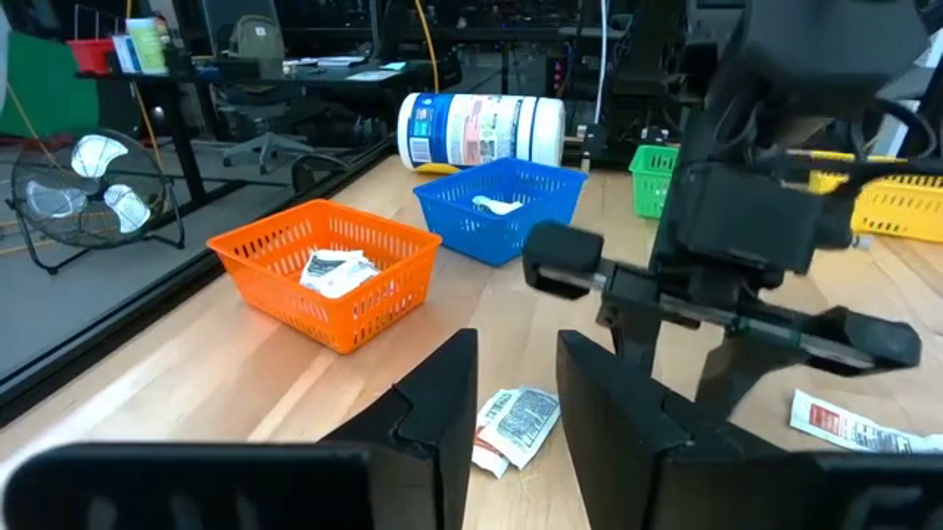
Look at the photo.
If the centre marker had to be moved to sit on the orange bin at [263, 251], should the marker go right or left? left
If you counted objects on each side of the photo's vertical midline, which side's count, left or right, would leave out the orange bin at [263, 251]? right
